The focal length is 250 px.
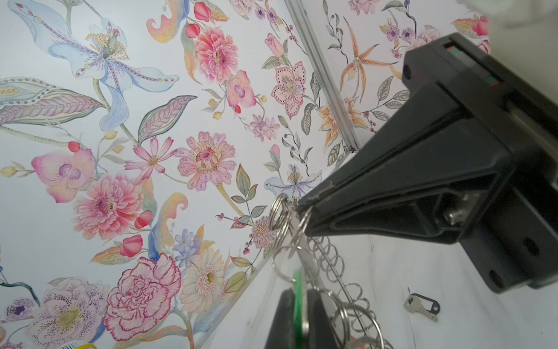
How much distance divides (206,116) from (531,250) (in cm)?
65.2

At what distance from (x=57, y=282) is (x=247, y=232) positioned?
1.259 feet

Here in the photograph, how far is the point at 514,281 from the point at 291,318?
97 mm

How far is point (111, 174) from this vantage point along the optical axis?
0.543m

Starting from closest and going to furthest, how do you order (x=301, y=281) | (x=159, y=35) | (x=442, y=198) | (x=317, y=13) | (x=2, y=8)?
(x=301, y=281) < (x=442, y=198) < (x=2, y=8) < (x=159, y=35) < (x=317, y=13)

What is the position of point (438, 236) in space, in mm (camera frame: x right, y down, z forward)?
(82, 29, 124)

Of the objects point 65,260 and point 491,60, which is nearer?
point 491,60

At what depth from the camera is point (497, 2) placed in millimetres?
54

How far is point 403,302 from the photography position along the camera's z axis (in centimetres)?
42.1

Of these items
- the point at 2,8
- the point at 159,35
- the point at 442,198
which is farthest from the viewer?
the point at 159,35

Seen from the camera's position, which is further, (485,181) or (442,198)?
(442,198)

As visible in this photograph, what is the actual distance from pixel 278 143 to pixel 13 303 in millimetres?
615

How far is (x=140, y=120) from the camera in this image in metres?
0.571

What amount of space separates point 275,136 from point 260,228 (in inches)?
10.34

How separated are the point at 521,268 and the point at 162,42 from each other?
2.258 ft

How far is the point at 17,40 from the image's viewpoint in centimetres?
45.6

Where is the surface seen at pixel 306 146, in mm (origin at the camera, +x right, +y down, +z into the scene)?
(98, -92, 864)

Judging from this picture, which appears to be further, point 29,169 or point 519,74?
point 29,169

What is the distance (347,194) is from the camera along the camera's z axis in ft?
0.359

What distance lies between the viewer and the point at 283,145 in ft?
2.648

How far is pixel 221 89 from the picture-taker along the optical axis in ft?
2.221

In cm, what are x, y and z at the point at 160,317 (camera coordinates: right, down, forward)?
(-25.5, 28.9, 59.4)

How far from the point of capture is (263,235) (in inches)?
29.95
